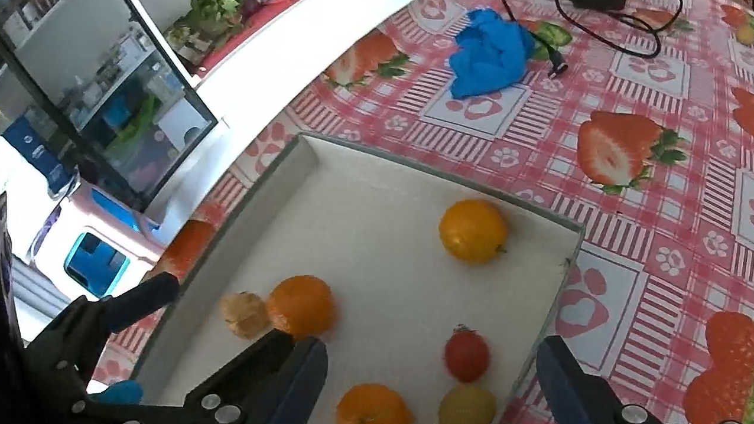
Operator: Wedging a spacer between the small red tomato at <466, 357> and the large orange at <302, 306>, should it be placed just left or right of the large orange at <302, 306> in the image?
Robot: Right.
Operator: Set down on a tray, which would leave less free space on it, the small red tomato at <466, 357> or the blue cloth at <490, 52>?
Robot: The blue cloth.
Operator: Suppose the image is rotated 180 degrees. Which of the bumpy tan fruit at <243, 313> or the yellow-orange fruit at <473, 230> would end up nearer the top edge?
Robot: The bumpy tan fruit.
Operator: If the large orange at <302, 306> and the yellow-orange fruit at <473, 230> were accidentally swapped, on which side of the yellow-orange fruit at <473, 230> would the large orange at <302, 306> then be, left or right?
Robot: Right.
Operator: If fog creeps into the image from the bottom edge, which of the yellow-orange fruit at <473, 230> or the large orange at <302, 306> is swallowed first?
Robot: The large orange.
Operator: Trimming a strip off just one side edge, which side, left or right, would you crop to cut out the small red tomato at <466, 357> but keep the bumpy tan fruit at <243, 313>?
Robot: Right.
